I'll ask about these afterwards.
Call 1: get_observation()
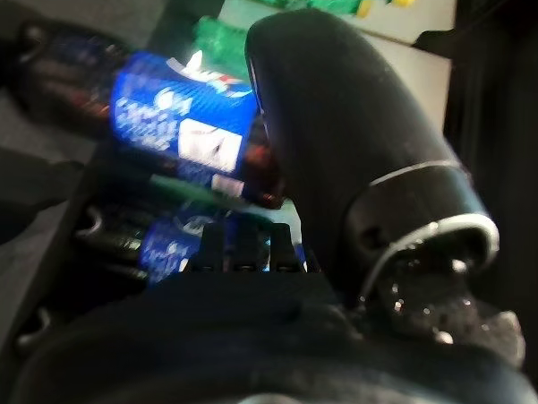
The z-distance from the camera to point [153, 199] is 25.8 cm.
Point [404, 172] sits 8.6 cm from the camera.
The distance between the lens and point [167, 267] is 24.0 cm.
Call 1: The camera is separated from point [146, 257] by 24.3 cm.
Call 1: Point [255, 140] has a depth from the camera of 14.0 cm.
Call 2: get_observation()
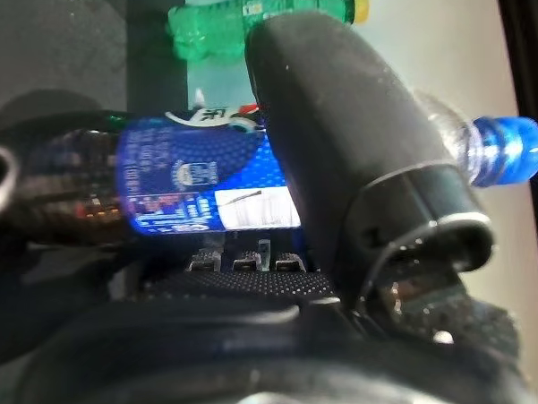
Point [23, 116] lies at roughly 14.1 cm from the camera.
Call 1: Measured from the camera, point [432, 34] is 45.0 cm away.
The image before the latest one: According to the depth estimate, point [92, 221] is 24.3 cm from the camera.
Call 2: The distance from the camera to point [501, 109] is 30.2 cm.
